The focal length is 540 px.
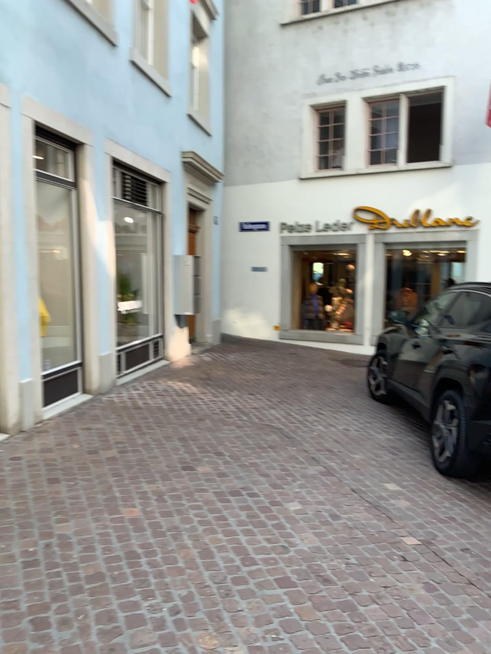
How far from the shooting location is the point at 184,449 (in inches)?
173

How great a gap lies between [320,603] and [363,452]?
237cm

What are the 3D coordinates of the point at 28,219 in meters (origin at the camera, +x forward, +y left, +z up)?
(4.50, 1.80, 0.87)

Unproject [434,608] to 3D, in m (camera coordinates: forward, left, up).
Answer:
(2.54, -0.88, -1.32)

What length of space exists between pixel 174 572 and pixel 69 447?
1904mm

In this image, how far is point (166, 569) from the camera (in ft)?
8.63

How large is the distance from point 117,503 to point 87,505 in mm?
179

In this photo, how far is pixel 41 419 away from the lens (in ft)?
15.8

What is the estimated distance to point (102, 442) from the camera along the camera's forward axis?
14.4 feet

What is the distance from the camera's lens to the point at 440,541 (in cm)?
322

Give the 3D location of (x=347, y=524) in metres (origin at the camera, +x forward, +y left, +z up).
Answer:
(3.33, -0.62, -1.22)

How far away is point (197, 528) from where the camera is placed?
3.07m

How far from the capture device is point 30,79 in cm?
457

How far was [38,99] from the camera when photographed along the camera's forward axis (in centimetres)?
464

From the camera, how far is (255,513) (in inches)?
131

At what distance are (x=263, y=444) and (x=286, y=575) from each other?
2041 millimetres
